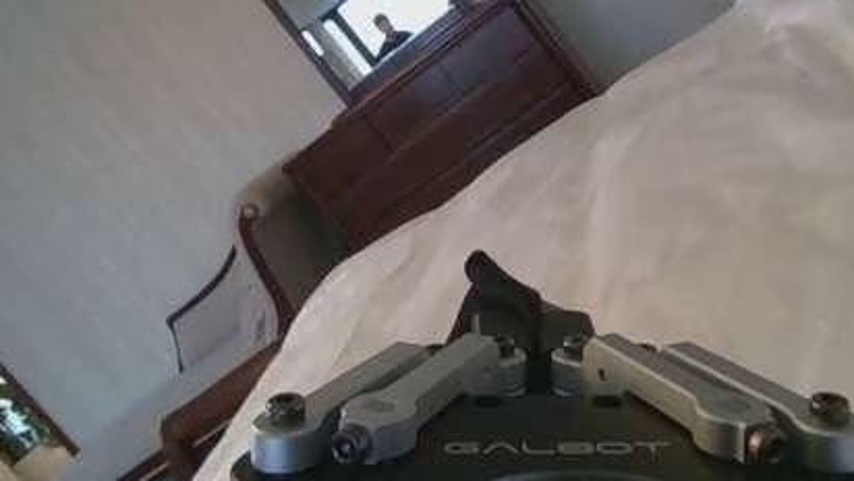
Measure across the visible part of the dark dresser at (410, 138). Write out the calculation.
True size: about 114.0 cm
Edges: (317, 205), (553, 36)
Size in pixels = sqrt((553 - 317)^2 + (205 - 36)^2) = 290 px
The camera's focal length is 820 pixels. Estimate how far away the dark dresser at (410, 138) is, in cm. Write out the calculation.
Distance from the camera = focal length * true size / size in pixels = 820 * 114.0 / 290 = 322.3 cm
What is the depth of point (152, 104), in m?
3.702
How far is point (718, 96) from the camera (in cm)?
86.8
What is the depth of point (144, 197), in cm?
381.0
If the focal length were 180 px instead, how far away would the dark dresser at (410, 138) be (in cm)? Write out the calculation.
Distance from the camera = focal length * true size / size in pixels = 180 * 114.0 / 290 = 70.8 cm
